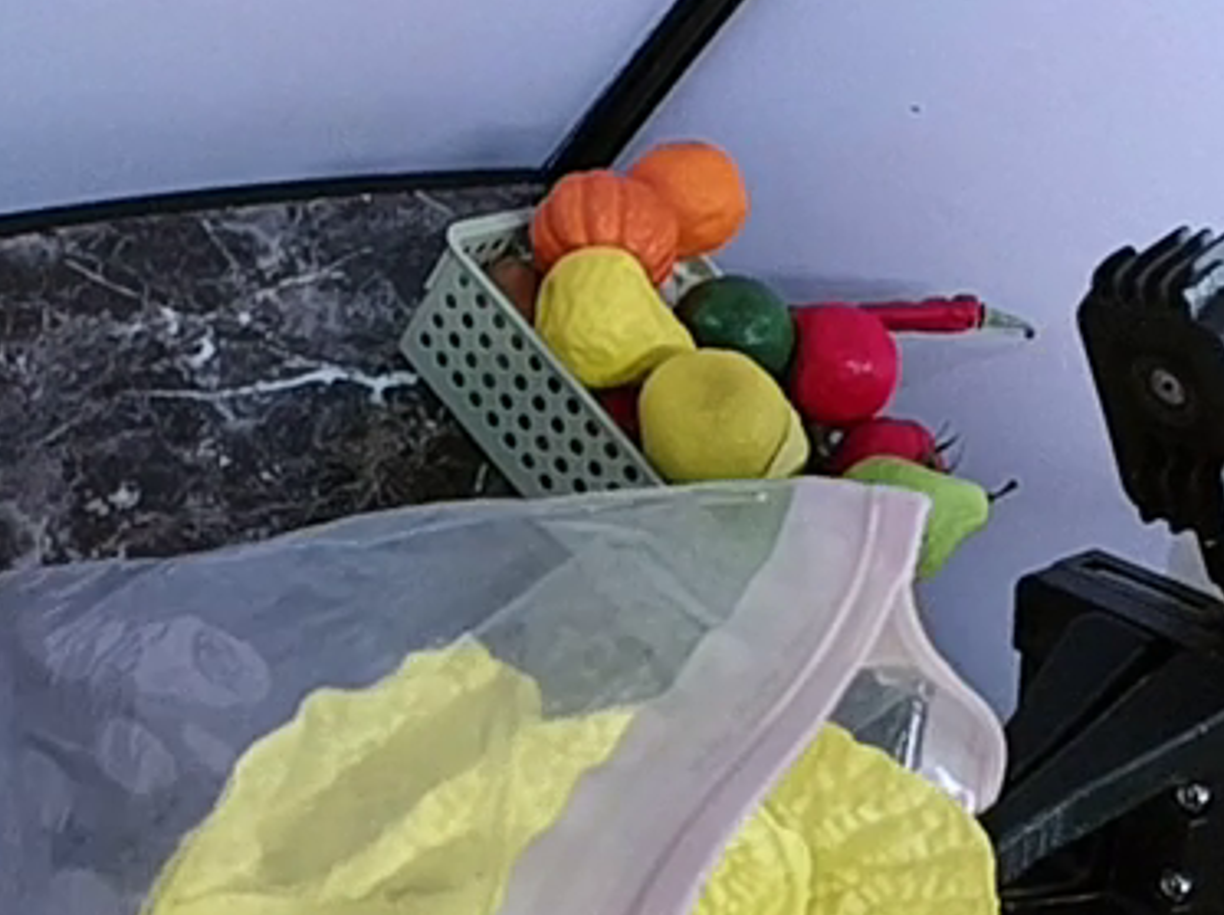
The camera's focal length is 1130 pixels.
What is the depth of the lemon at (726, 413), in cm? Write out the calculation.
True size ≈ 7.1 cm
Edges: (640, 419), (788, 409)
Apparent size = √((788 - 640)² + (419 - 409)²) = 148 px
Distance = focal length · true size / apparent size = 1130 · 7.1 / 148 = 54.2 cm
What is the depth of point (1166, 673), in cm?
19.3
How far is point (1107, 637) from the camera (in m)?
0.207
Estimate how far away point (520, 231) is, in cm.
60.5
